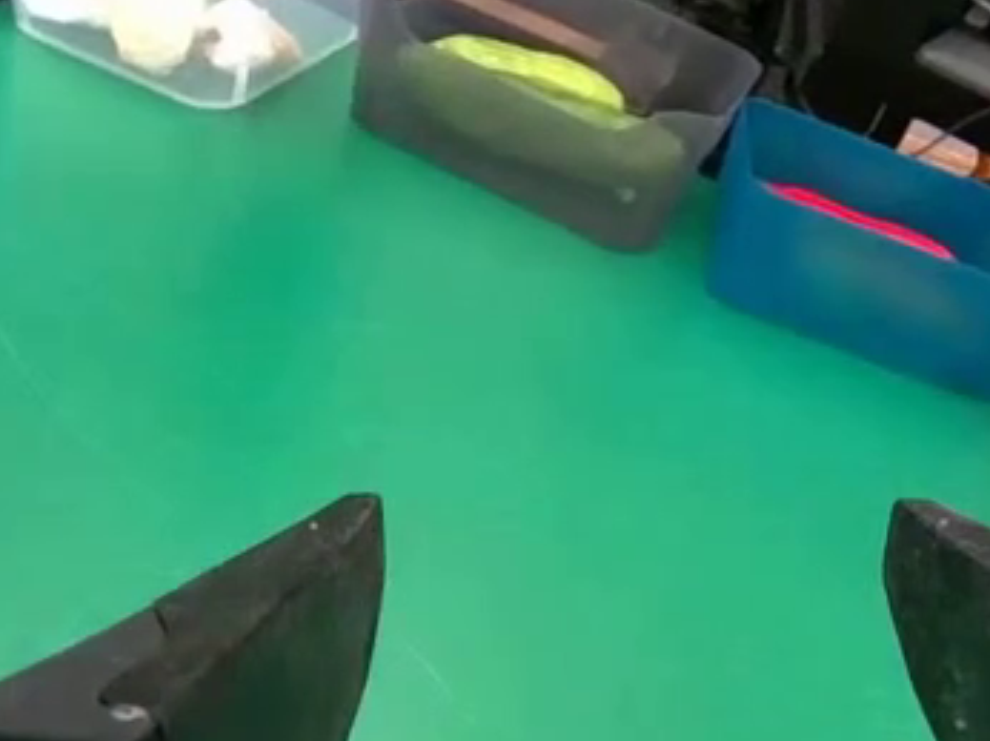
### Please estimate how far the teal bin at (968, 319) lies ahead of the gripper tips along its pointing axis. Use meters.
0.332

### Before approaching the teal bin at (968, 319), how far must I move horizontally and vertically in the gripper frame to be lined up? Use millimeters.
right: 200, down: 68

